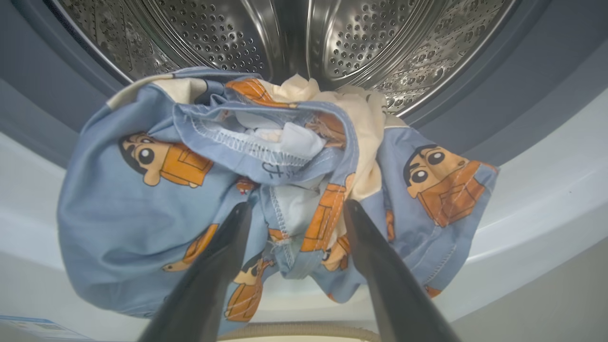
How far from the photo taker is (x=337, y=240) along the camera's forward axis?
0.119m

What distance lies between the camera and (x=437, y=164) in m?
0.126

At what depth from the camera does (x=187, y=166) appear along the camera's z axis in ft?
0.409

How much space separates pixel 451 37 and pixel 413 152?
297 millimetres

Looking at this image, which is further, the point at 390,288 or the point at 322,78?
the point at 322,78

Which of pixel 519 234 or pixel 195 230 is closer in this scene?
pixel 195 230

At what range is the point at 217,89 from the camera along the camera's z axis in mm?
141

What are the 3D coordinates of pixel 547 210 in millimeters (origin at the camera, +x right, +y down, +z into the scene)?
(171, 32, 153)

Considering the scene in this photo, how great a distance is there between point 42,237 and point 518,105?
0.965 ft

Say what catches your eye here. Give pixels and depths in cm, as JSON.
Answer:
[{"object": "clothes", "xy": [157, 189], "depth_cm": 11.9}, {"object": "steel drum", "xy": [213, 33], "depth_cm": 38.3}]

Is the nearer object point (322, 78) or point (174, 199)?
point (174, 199)

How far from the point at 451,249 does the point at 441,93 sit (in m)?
0.117

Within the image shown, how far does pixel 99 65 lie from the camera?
0.492ft

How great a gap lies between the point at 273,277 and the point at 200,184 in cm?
11.4

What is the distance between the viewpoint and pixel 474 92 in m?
0.147

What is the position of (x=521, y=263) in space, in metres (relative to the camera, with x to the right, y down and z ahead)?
(0.192, 0.086, 0.193)

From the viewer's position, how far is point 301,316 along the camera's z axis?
0.246 metres

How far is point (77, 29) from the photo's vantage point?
0.140m
